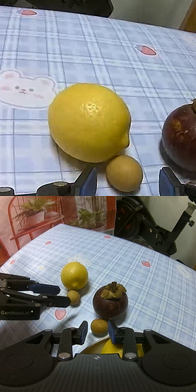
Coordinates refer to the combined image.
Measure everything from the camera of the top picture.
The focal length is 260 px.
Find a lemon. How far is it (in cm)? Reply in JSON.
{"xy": [89, 122], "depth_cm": 15.1}
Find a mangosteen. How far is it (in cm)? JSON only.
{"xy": [195, 134], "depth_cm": 17.7}
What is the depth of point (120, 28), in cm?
34.9
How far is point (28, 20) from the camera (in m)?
0.292
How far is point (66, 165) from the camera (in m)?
0.174
